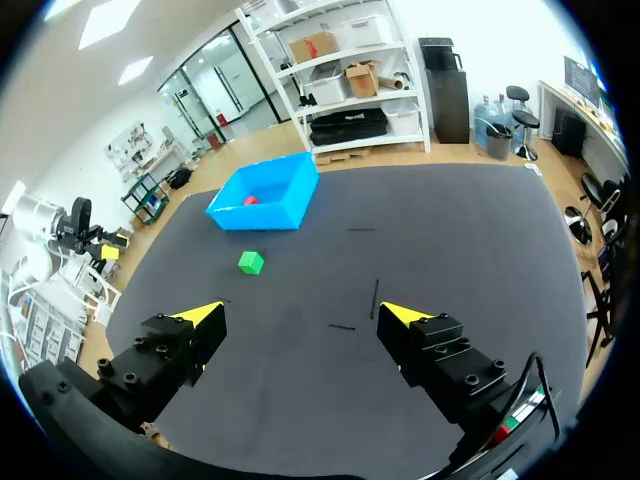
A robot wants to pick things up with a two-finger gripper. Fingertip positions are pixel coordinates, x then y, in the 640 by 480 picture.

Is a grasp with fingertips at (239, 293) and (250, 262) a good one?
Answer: No

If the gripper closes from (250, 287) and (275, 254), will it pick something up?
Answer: No

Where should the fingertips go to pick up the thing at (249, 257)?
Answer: [[246, 280], [262, 251]]

